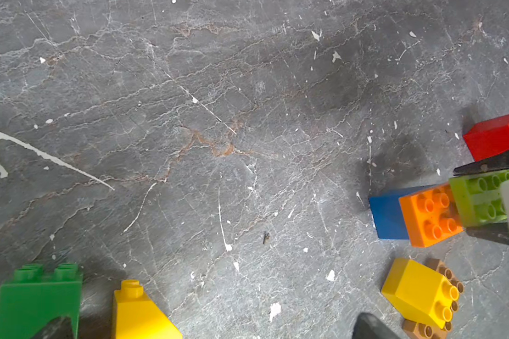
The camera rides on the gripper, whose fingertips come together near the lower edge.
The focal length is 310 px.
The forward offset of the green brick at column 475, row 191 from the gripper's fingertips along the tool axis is 10.0 cm.
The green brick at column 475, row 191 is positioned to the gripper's right.
